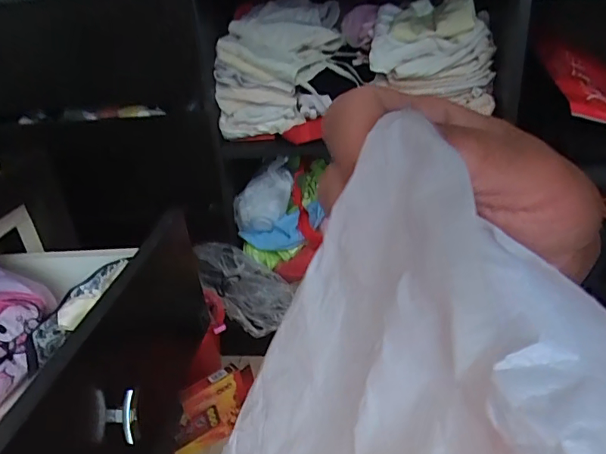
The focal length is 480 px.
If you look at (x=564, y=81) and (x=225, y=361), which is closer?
(x=564, y=81)

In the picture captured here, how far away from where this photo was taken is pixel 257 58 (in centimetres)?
81.0

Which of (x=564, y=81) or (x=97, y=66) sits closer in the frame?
(x=564, y=81)

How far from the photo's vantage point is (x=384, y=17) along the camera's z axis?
2.756 feet

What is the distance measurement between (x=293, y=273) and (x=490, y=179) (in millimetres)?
786

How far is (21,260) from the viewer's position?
53.8cm

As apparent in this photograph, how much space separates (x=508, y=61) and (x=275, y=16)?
15.42 inches

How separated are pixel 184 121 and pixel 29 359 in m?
0.517

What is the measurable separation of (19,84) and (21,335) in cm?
68.0

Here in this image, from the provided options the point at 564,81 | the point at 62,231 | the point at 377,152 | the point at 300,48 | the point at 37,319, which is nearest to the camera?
the point at 377,152

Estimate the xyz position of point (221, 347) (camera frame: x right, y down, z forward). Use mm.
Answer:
(-162, 239, 945)

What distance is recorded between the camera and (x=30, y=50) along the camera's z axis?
86.2 centimetres

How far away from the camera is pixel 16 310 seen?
1.421 feet

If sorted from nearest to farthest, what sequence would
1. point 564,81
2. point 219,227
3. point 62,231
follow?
point 62,231 → point 564,81 → point 219,227

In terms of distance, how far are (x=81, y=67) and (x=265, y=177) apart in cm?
39.7

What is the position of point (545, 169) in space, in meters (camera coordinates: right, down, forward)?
(0.077, -0.018, 0.156)

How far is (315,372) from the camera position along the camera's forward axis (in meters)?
0.127

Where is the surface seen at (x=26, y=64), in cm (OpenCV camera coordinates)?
(-51.3, -30.1, 89.8)

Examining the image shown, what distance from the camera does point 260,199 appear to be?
3.033 feet

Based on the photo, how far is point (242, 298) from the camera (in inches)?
34.76

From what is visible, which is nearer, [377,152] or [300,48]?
[377,152]

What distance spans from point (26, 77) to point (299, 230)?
1.944 feet

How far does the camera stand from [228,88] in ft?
2.719
